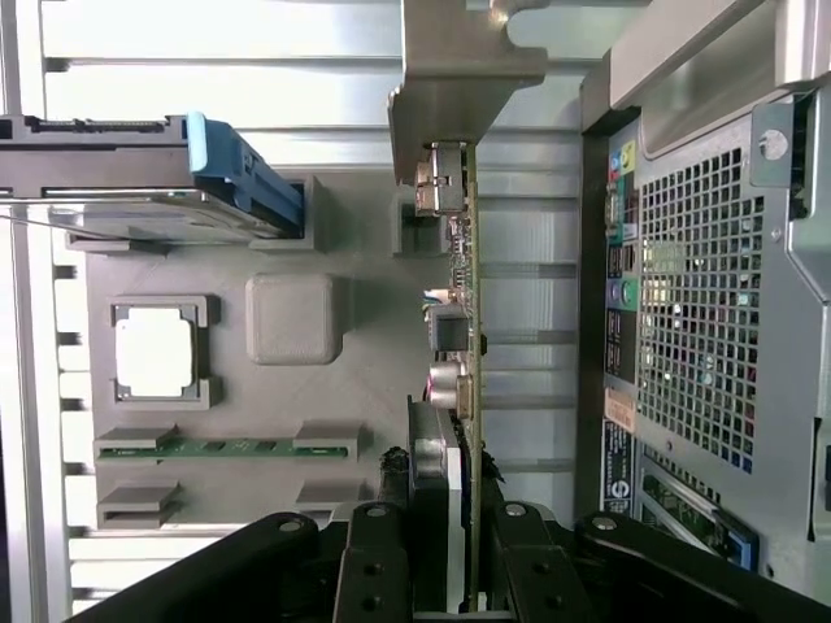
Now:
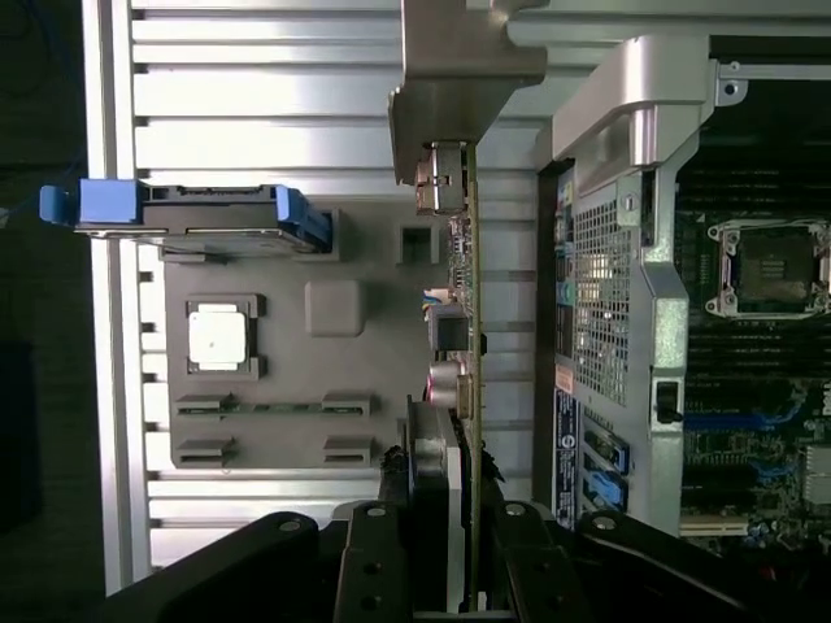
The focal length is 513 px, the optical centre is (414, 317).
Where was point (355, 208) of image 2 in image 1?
[337, 180]
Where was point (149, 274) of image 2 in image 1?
[71, 269]
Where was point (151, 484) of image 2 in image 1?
[73, 543]
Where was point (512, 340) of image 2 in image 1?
[544, 355]
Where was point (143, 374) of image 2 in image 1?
[62, 399]
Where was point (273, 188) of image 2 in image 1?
[184, 121]
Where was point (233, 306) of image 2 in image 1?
[175, 312]
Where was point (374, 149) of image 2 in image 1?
[364, 104]
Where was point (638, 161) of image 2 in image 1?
[791, 77]
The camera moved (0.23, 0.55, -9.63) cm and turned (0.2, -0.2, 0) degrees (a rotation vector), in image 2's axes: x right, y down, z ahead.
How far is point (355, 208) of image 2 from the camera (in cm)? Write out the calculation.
In image 1: (337, 180)
Lens distortion: small
With the camera's turn undone = (337, 180) rotated by (-0.2, 0.2, 0) degrees = (339, 182)
Disparity in y = 182 - 208 = -26 px
Pixels from centre = 182 - 317 = -135 px
Depth = (focal length · move down - pixels from centre · move ahead) / disparity = (513 · 0.55 - (-135) · (-9.63)) / (-26) = (282.15 - 1300.05) / (-26) = -1017.9 / (-26) = 39.1 cm
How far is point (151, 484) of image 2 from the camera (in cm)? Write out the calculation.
In image 1: (73, 543)
Lens distortion: small
With the camera's turn undone = (73, 543) rotated by (-0.2, 0.2, 0) degrees = (75, 545)
Disparity in x = 75 - 151 = -76 px
Pixels from centre = 75 - 414 = -339 px
Depth = (focal length · move right - pixels from centre · move ahead) / disparity = (513 · 0.23 - (-339) · (-9.63)) / (-76) = (117.99 - 3264.57) / (-76) = -3146.58 / (-76) = 41.4 cm
